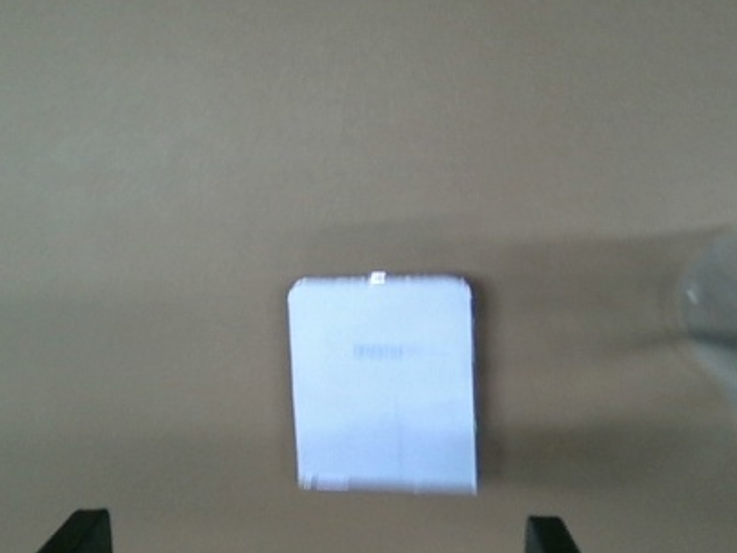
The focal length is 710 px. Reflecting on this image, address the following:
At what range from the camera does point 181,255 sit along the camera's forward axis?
306 millimetres

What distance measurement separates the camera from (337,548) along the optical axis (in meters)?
0.310

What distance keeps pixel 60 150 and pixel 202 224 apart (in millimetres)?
73

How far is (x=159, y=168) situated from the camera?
0.996ft

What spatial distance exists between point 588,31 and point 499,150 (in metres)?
0.056

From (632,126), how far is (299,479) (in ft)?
0.661

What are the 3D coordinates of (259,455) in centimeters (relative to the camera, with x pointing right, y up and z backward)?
(-4.8, -7.9, -31.1)

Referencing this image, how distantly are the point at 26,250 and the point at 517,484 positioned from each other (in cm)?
24.0

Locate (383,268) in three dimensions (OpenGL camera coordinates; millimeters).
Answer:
(6, 3, -293)

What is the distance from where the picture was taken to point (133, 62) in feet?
0.984

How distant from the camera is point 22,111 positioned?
0.311 metres

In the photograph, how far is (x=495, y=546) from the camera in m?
0.298

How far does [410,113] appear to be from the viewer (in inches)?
11.17

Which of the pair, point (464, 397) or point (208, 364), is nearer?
point (464, 397)

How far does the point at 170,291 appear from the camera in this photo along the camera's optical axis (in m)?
0.309

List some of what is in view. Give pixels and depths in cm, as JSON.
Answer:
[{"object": "phone", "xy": [384, 384], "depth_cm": 28.7}]

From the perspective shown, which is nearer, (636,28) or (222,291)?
(636,28)

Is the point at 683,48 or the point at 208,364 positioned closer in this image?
the point at 683,48
